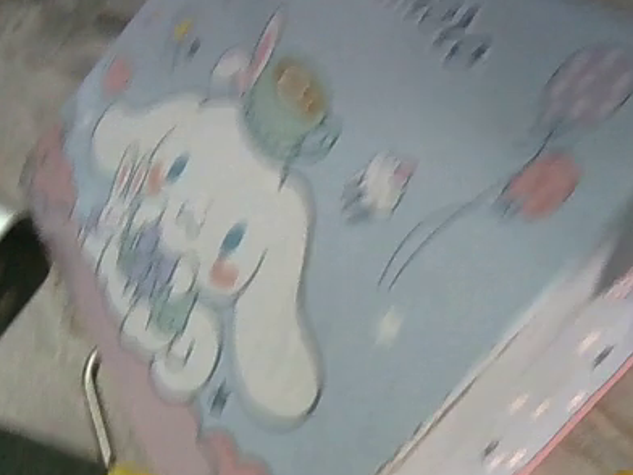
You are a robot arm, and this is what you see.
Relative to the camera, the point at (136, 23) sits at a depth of 21cm.
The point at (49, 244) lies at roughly 19cm from the camera.
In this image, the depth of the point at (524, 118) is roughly 11cm.
